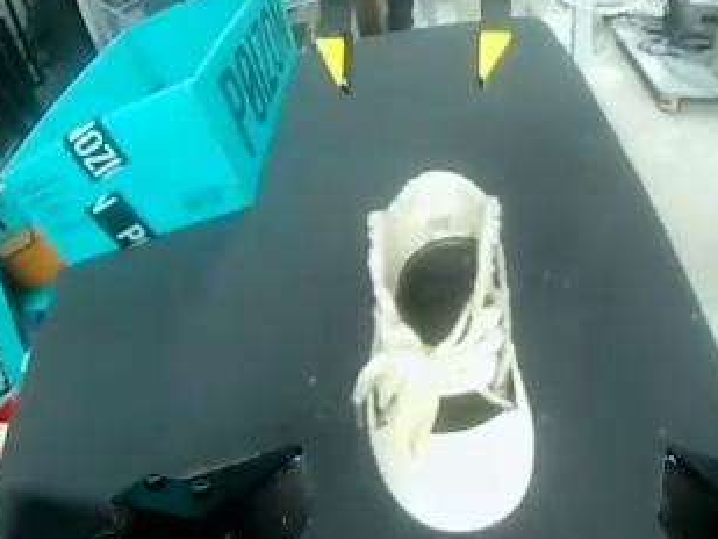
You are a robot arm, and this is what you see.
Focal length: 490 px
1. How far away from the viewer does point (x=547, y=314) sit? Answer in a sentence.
Point (x=547, y=314) is at a depth of 33.3cm.
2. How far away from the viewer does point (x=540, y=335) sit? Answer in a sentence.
Point (x=540, y=335) is at a depth of 32.4cm.
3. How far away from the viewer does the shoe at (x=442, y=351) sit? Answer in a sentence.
The shoe at (x=442, y=351) is at a depth of 25.1cm.
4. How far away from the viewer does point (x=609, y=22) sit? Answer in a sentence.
Point (x=609, y=22) is at a depth of 202.3cm.
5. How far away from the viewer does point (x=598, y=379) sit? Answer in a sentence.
Point (x=598, y=379) is at a depth of 29.0cm.
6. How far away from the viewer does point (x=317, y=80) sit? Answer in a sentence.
Point (x=317, y=80) is at a depth of 67.3cm.
